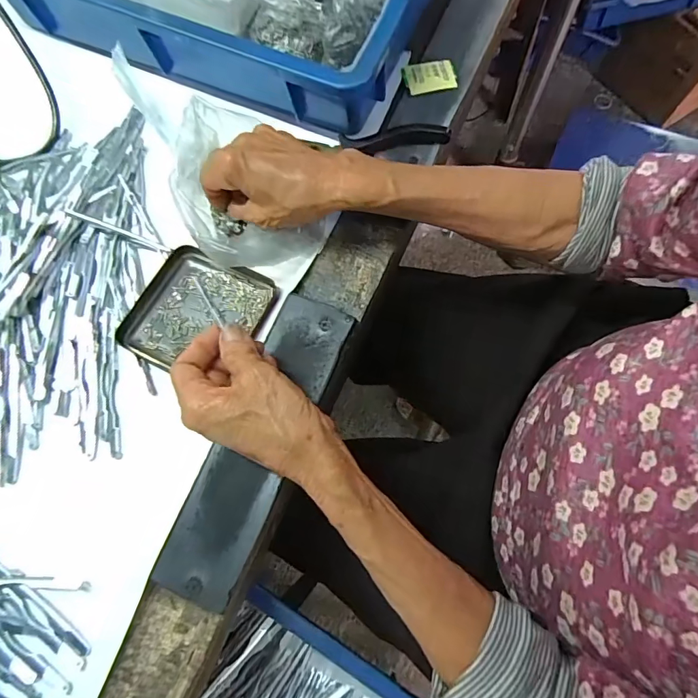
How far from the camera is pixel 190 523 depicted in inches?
11.22

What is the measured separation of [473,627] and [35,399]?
33.0 centimetres

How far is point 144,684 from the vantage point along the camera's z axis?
0.268m

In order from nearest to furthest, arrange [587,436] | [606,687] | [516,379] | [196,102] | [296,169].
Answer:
[606,687], [587,436], [296,169], [196,102], [516,379]

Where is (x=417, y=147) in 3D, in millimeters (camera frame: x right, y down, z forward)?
(59, -174, 378)

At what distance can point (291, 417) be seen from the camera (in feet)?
0.750

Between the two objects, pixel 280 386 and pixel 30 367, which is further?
pixel 30 367

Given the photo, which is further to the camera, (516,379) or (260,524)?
(516,379)

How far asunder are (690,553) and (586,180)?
23.4 centimetres

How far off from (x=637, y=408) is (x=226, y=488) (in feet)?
0.834

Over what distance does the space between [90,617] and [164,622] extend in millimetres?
48

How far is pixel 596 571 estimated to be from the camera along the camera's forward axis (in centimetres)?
23.4

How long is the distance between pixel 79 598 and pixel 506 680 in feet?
0.861

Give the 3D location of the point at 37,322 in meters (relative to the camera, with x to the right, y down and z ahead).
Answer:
(-0.245, -0.021, 0.345)

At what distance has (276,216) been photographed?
0.314 m

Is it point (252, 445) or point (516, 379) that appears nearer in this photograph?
point (252, 445)

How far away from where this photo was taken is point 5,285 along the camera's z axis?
345 millimetres

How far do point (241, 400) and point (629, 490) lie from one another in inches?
8.35

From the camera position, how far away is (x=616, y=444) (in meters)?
0.251

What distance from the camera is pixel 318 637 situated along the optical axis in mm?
365

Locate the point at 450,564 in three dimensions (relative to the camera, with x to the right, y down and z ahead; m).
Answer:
(0.058, 0.124, 0.251)

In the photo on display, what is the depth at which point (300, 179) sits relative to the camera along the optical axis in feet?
0.979

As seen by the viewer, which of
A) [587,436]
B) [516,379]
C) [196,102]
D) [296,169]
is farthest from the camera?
[516,379]
